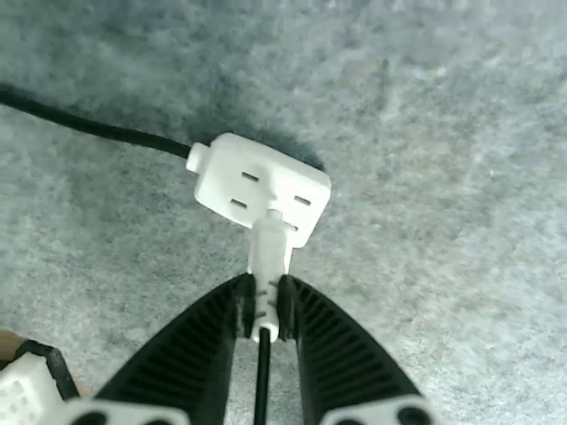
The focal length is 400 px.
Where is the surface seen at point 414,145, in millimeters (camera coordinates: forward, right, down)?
(162, 49, -28)

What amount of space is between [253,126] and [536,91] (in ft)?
0.362

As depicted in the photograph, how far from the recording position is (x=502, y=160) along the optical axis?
16.4 centimetres

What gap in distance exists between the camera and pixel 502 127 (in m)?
0.159

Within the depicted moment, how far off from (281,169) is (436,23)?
0.077 m

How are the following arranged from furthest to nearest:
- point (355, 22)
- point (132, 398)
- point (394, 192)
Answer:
1. point (394, 192)
2. point (355, 22)
3. point (132, 398)

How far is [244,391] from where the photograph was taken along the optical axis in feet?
0.706

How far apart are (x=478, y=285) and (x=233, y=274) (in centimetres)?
11.5

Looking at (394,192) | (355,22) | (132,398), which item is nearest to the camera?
(132,398)

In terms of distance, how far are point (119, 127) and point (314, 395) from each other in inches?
5.11

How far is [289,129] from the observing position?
0.161 m

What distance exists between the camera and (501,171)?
0.166 metres

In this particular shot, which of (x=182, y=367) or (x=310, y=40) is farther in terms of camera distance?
(x=310, y=40)

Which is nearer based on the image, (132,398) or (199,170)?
(132,398)

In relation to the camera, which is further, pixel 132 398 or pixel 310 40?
pixel 310 40

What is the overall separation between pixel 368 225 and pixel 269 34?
0.287 feet

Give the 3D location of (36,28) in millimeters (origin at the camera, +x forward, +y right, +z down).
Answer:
(146, -94, -68)

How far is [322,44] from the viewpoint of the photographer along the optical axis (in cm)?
14.9

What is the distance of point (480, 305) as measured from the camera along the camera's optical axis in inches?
7.54

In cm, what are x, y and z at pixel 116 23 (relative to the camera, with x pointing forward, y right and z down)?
(14.5, -6.4, -6.9)

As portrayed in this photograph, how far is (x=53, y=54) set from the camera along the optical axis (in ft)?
0.492

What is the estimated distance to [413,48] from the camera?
0.488 feet

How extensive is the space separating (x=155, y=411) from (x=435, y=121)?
0.138 m
